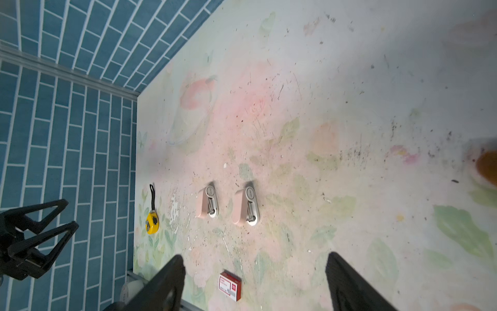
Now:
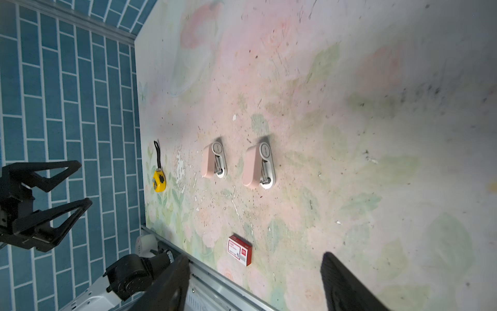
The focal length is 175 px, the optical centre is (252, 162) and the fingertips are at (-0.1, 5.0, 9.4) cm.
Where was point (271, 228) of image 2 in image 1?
[258, 262]
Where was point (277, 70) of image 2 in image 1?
[258, 131]
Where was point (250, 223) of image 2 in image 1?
[239, 258]
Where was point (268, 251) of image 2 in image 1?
[255, 284]
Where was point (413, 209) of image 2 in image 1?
[357, 236]
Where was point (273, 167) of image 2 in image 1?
[257, 206]
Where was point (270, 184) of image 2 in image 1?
[255, 221]
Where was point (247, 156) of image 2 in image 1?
[236, 198]
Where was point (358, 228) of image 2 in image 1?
[323, 254]
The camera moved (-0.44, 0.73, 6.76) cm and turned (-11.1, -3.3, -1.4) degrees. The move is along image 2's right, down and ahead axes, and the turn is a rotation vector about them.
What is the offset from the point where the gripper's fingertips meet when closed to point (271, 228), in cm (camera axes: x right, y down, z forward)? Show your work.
In image 1: (258, 262)
Lens distortion: small
Without the rotation = (258, 262) rotated by (11.1, 3.3, 1.4) degrees = (265, 221)
Shift in y = 221 − 228 = -7 px, too small to triangulate
Estimated depth ≈ 28.2 cm
Right of the camera ≈ 3.1 cm
Down from the camera ≈ 10.0 cm
From the fingertips = (right, down, depth) − fingertips = (3.1, 10.0, 28.2) − (-0.1, 5.0, 9.4) = (3.2, 5.0, 18.8) cm
Between the fingers? no
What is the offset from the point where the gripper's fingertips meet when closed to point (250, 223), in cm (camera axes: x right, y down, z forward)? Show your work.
In image 1: (239, 258)
Lens distortion: small
Without the rotation = (239, 258) rotated by (11.1, 3.3, 1.4) degrees = (248, 217)
Shift in y = 217 − 223 = -6 px, too small to triangulate
Estimated depth ≈ 31.3 cm
Right of the camera ≈ -0.4 cm
Down from the camera ≈ 10.1 cm
From the fingertips = (right, down, depth) − fingertips = (-0.4, 10.1, 31.3) − (-0.1, 5.0, 9.4) = (-0.3, 5.1, 21.9) cm
Between the fingers? no
